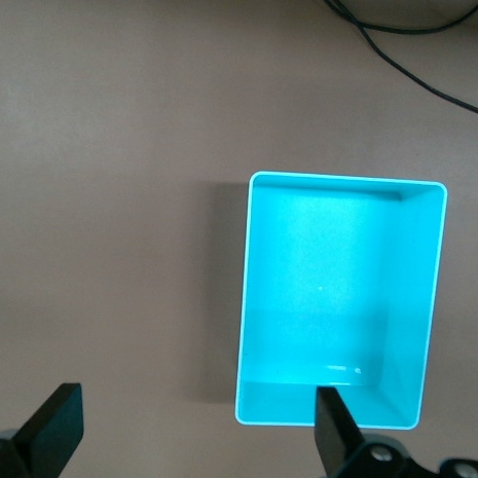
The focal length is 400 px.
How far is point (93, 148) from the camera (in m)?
0.558
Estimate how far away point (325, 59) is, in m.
0.553
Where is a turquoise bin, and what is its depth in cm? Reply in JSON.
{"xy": [343, 249], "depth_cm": 58.5}
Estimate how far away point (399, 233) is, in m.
0.576
